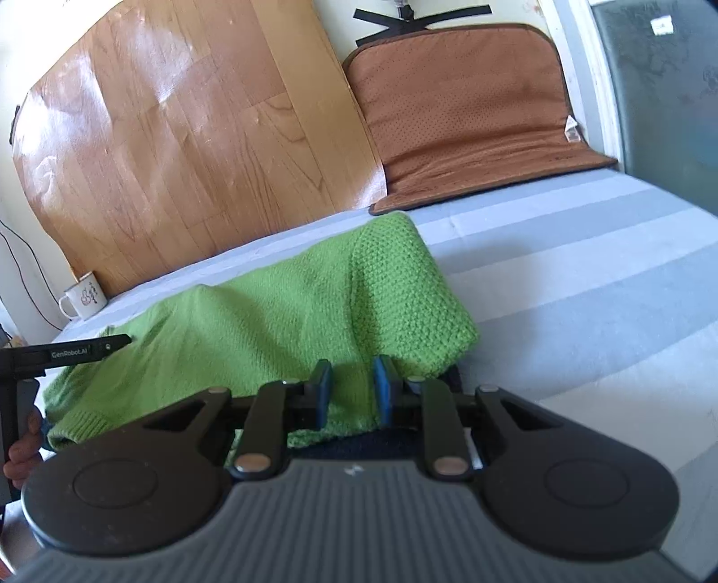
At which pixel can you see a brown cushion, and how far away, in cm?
(467, 103), 41.8 cm

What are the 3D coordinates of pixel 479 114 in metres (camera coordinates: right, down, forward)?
(0.187, -0.265, 0.425)

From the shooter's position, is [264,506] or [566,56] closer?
[264,506]

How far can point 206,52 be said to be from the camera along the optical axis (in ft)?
1.269

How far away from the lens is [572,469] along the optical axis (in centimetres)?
4.9

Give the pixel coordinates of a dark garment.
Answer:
(391,442)

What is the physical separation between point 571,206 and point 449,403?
28.2 cm

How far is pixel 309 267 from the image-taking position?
18.7 centimetres

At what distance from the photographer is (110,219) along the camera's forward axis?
52.1 cm

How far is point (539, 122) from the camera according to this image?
0.423 m

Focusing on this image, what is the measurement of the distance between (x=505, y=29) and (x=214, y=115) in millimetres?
482

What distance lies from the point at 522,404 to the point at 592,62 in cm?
54.6

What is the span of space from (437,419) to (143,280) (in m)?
0.696

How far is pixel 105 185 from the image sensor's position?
1.591 ft

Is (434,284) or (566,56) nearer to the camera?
(434,284)

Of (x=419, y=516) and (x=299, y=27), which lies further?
(x=299, y=27)

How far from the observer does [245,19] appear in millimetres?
361

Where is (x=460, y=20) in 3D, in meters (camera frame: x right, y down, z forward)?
(0.162, -0.415, 0.368)

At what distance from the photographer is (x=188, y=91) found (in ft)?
1.381
